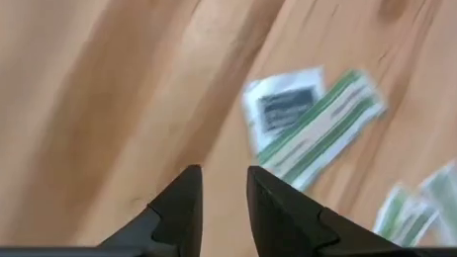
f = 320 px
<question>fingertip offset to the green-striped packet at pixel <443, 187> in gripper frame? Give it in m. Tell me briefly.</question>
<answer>0.157 m right, 0.057 m down and 0.093 m forward, gripper frame.</answer>
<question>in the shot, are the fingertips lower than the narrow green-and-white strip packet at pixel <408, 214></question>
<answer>No.</answer>
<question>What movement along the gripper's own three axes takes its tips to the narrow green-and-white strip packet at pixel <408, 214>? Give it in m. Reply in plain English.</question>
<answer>0.129 m right, 0.071 m down and 0.082 m forward, relative to the hand.</answer>
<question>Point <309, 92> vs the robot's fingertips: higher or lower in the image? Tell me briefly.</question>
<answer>Point <309, 92> is higher in the image.</answer>
